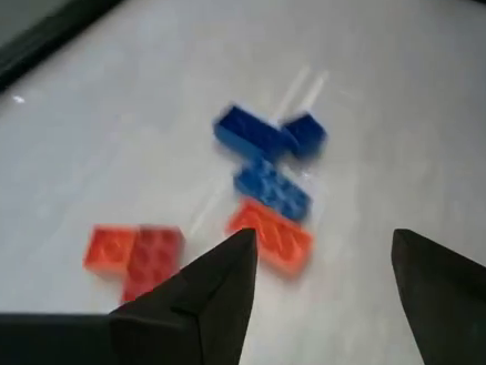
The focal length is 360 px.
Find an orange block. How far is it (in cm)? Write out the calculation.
Pixel: (283, 237)
Edges: (236, 213), (307, 259)
Apparent size = sqrt((307 - 236)^2 + (259 - 213)^2) = 85 px
True size ≈ 6.6 cm
Distance = focal length * true size / apparent size = 360 * 6.6 / 85 = 28.0 cm
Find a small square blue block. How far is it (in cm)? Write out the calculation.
Pixel: (303, 131)
Edges: (296, 118), (314, 153)
Apparent size = sqrt((314 - 296)^2 + (153 - 118)^2) = 39 px
True size ≈ 3.7 cm
Distance = focal length * true size / apparent size = 360 * 3.7 / 39 = 34.2 cm
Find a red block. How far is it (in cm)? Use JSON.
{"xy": [152, 267], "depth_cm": 25.9}
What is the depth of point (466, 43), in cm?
46.3
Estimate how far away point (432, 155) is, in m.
0.361
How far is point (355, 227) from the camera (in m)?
0.313
